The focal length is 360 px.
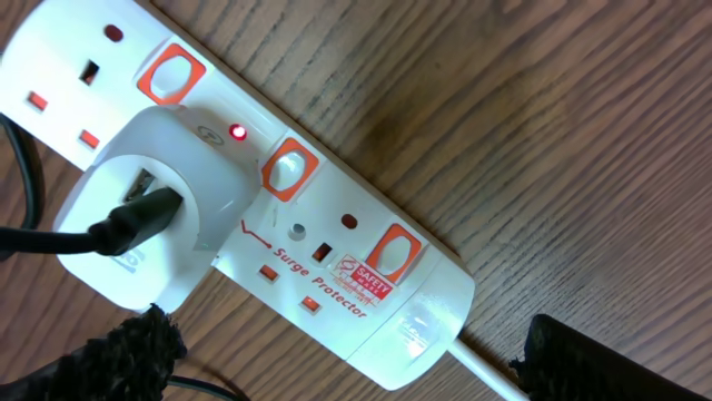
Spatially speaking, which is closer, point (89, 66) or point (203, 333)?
point (89, 66)

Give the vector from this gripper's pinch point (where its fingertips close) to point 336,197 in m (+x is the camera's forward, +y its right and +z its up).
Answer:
(0.047, -0.006, 0.035)

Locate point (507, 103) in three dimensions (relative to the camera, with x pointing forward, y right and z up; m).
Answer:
(0.152, 0.065, 0.040)

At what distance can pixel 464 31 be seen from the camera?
0.145m

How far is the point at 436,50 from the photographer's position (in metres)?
0.147

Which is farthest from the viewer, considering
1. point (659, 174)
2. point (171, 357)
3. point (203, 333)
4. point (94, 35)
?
point (203, 333)

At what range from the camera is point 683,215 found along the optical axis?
0.533 feet

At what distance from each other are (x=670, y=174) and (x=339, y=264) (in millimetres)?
150

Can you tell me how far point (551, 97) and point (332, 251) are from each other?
0.112 metres

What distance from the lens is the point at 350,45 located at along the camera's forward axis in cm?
14.8

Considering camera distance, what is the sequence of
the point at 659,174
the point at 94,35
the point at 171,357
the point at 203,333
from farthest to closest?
the point at 203,333 → the point at 659,174 → the point at 94,35 → the point at 171,357

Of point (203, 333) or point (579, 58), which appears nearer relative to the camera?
point (579, 58)

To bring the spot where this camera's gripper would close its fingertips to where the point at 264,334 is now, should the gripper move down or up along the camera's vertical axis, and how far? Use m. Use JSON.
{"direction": "down", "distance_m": 0.036}

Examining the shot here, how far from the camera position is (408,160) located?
160 millimetres

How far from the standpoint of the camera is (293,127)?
0.142 m

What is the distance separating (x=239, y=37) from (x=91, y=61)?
0.054 meters

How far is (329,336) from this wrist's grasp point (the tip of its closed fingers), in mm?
67

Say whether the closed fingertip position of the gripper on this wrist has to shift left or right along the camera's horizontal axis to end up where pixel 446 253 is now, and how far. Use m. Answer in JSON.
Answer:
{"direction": "right", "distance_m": 0.040}

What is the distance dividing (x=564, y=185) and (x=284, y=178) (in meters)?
0.123

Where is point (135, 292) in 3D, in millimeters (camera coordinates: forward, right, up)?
(119, -72, -31)

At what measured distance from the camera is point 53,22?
0.126m

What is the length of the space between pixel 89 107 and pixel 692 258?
26.7cm

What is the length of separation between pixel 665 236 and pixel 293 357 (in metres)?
0.190

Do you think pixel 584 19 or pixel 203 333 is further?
pixel 203 333

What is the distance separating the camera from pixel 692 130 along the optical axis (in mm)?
152

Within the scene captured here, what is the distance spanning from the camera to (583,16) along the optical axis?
14.2 centimetres

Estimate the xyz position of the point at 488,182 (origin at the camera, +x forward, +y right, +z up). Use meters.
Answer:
(0.161, 0.061, 0.007)
